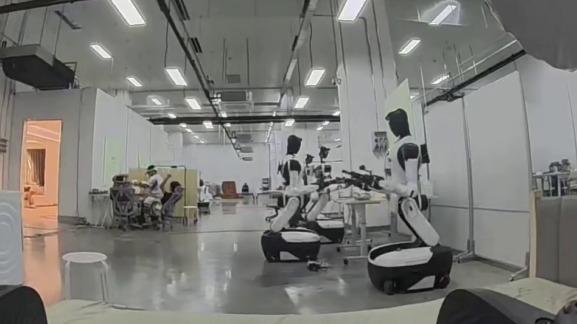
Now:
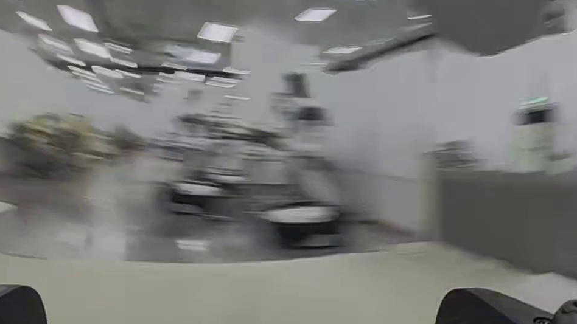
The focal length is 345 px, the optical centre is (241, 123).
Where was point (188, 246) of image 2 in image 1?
[288, 295]
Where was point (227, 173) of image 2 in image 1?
[327, 218]
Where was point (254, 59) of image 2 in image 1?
[350, 100]
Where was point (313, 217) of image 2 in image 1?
[413, 259]
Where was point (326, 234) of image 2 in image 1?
[429, 276]
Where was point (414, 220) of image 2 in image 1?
[524, 254]
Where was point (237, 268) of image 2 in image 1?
[339, 319]
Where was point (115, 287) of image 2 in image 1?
out of view
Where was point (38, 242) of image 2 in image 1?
[141, 292]
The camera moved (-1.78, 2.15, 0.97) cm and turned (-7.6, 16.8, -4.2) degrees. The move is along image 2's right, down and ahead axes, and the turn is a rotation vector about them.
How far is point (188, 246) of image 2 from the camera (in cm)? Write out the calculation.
In image 1: (288, 295)
Lens distortion: too large to triangulate
Depth by eye ≈ 296.7 cm
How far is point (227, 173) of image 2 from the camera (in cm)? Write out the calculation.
In image 1: (327, 218)
Lens distortion: small
Corrected for the turn = (327, 218) rotated by (7.6, -16.8, 4.2) degrees = (218, 170)
Shift in x = 218 - 227 = -9 px, too small to triangulate
Depth by eye ≈ 590.8 cm
